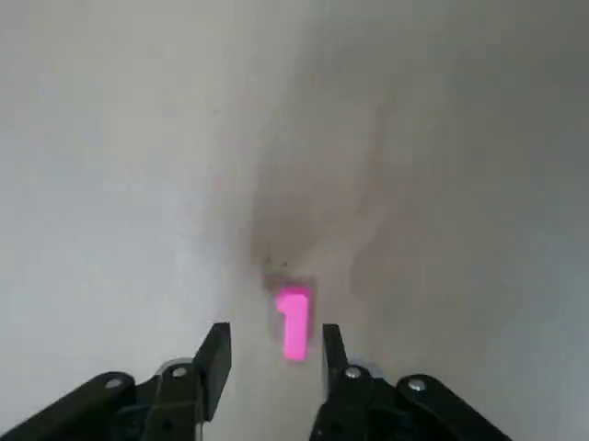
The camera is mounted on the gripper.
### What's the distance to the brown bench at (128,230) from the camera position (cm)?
roughly 18.8cm

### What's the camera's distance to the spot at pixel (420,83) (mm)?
roughly 159mm

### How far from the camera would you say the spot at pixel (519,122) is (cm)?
roughly 15.9cm

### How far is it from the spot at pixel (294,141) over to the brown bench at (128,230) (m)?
roughly 0.099m

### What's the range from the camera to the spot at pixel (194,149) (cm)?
roughly 17.5cm

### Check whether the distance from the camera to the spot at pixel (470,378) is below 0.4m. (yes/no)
yes

